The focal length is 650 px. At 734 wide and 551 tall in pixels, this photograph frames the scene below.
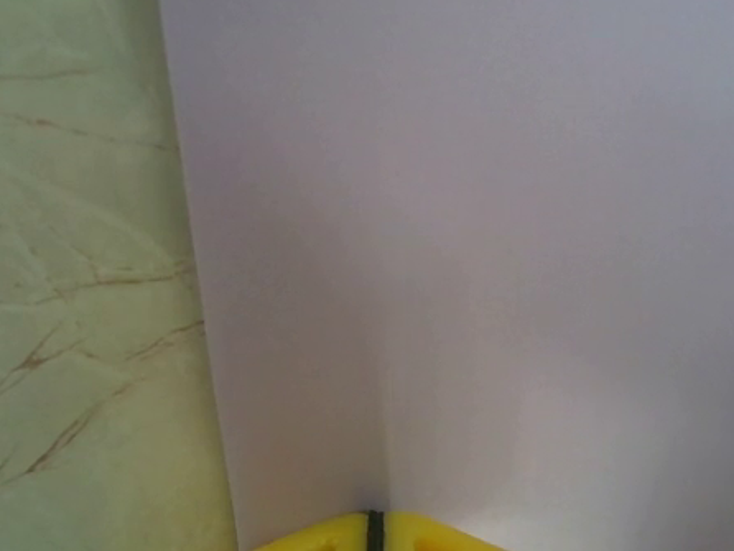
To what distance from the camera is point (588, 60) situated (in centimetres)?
7.6

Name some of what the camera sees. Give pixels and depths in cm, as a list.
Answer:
- paper (543, 236): 8.3 cm

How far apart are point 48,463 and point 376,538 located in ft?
0.13

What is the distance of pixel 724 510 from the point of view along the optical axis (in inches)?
4.39

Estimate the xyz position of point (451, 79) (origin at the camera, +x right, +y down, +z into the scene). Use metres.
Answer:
(0.009, -0.021, 0.070)

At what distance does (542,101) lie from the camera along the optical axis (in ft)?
0.25

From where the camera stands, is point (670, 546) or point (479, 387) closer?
point (479, 387)

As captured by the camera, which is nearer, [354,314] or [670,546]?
[354,314]

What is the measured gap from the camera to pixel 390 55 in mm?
66

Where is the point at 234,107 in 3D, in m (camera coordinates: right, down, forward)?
(-0.012, -0.016, 0.061)

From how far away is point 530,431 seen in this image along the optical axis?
96mm

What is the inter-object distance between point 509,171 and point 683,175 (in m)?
0.03

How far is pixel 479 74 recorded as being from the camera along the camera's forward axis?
0.233 feet

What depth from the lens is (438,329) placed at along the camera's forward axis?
0.08 metres

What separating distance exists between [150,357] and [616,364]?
0.07 m

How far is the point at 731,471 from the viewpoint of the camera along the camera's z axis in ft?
0.36

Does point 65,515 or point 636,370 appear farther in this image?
point 636,370
